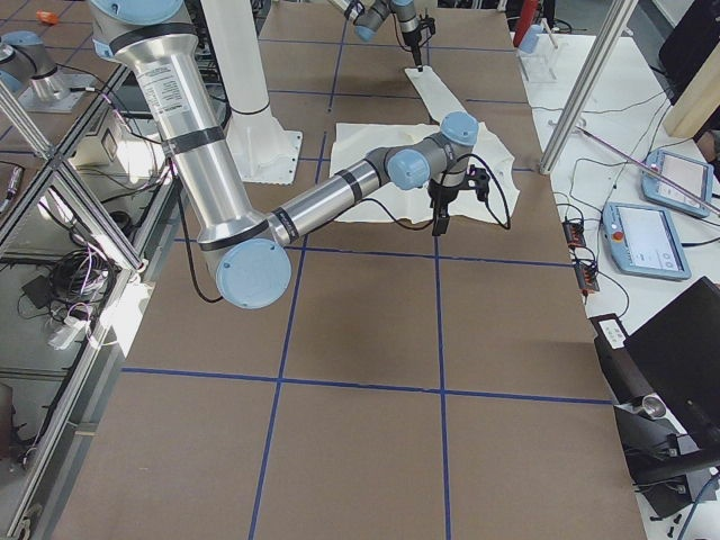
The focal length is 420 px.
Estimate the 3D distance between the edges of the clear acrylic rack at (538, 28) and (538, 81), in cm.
23.7
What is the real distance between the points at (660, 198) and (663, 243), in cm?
21.3
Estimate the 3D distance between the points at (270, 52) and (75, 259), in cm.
136.9
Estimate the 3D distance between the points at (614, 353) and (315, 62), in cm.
162.1
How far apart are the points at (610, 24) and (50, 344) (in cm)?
235.9
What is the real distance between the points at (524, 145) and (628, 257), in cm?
52.4
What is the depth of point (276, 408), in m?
0.981
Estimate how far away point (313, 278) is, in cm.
119.1
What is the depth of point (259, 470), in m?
0.908
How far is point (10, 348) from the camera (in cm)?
183.2
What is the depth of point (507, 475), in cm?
90.0
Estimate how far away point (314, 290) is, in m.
1.168
